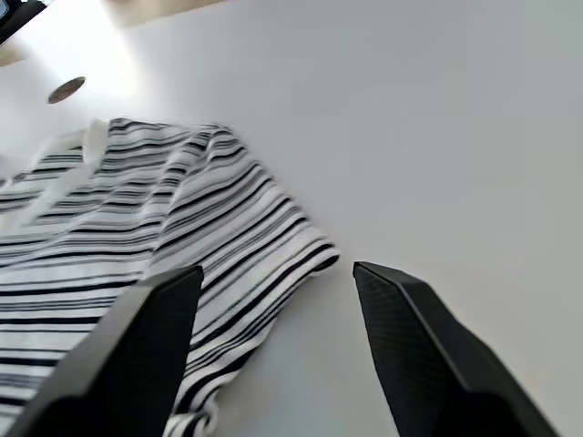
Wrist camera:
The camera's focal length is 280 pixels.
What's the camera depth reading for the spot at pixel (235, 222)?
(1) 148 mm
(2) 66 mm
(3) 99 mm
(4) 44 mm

1

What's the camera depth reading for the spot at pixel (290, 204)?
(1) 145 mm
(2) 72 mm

1

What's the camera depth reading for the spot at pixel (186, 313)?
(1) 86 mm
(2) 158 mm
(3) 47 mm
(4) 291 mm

1

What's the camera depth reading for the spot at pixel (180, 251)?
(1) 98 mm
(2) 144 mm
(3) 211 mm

2

